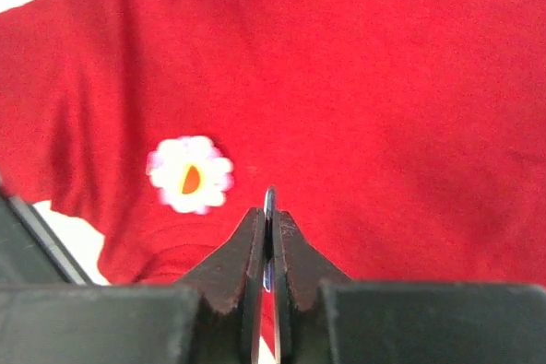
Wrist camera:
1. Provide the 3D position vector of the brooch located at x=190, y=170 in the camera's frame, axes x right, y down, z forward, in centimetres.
(-7.1, 0.0, 33.4)
